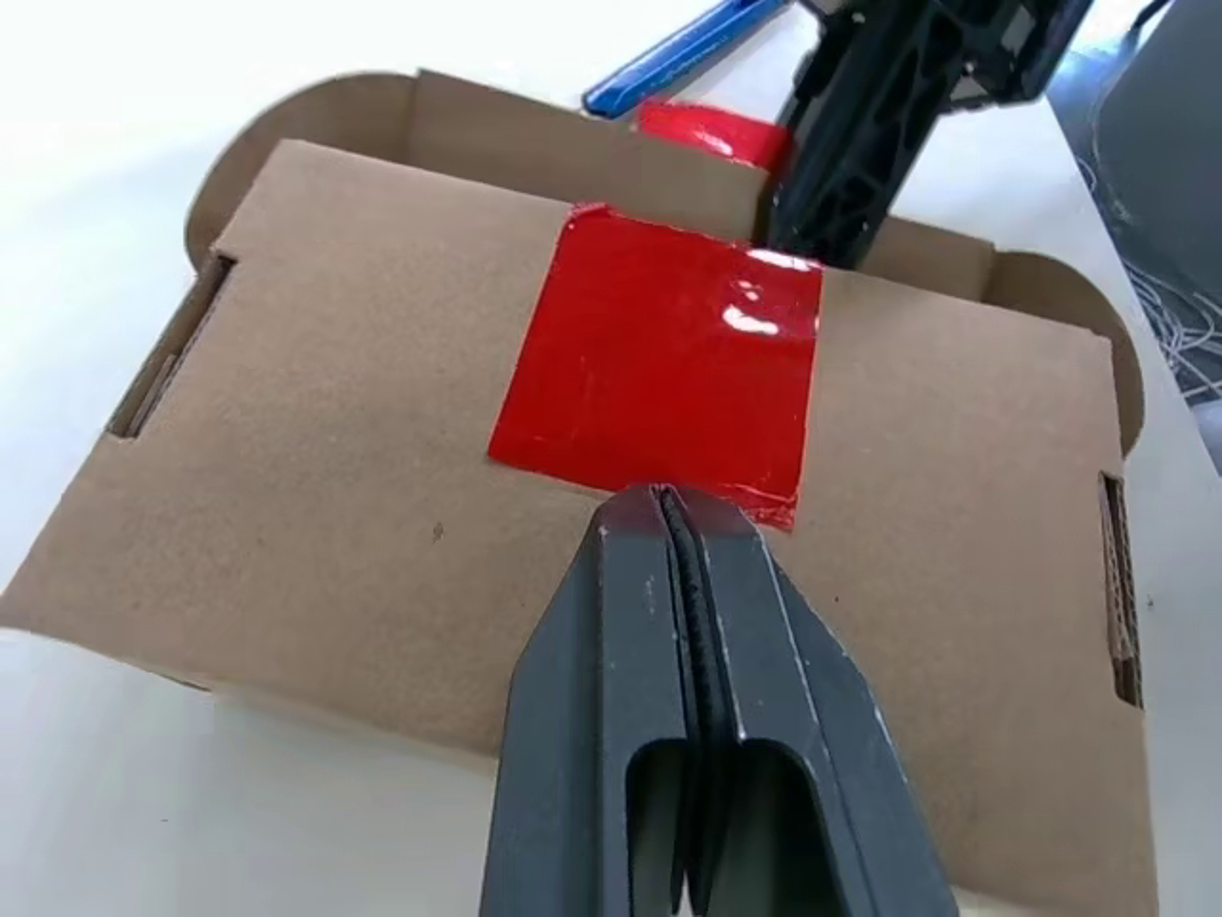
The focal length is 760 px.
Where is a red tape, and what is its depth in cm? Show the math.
Pixel: (657, 363)
Endpoints: (527, 328), (808, 402)
Size in pixels = sqrt((808 - 527)^2 + (402 - 328)^2) = 291 px
Physical size ≈ 4.5 cm
Distance = focal length * physical size / size in pixels = 760 * 4.5 / 291 = 11.8 cm
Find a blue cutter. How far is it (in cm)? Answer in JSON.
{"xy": [678, 54], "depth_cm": 25.3}
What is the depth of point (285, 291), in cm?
11.7
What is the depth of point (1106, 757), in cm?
9.6
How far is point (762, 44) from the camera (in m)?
0.268
